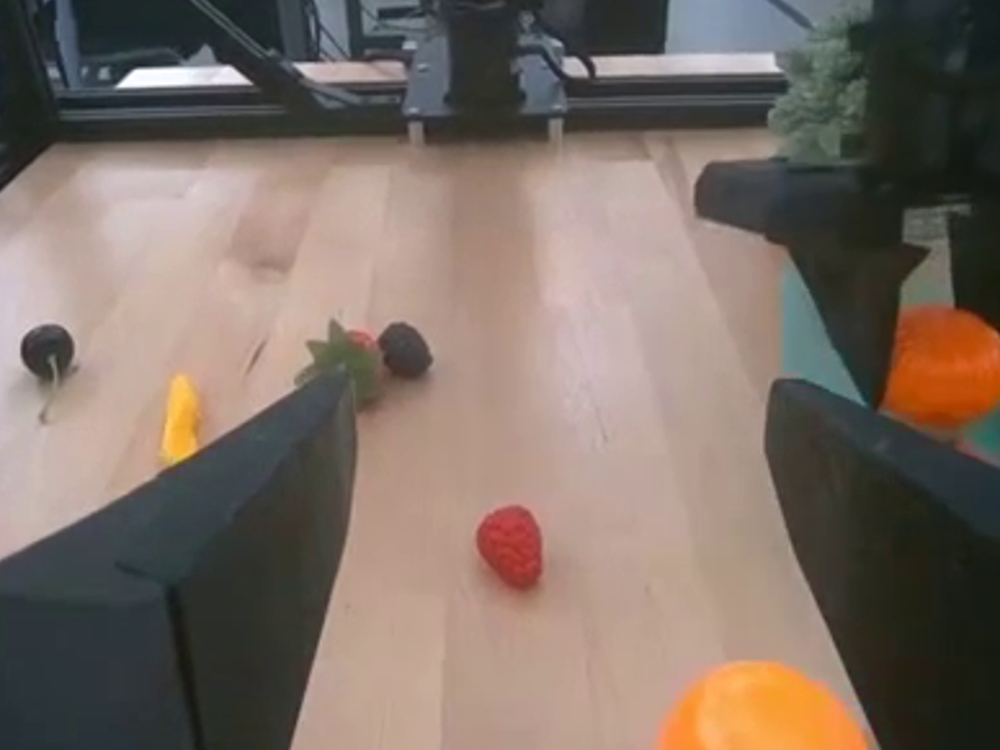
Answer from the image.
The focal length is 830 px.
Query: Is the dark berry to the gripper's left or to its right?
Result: Relative to my fingers, the dark berry is on my left.
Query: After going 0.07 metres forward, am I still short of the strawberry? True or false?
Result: True.
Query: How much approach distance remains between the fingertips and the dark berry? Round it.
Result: Moving straight along its axis, the tool tip reaches the level of the dark berry after 0.27 metres.
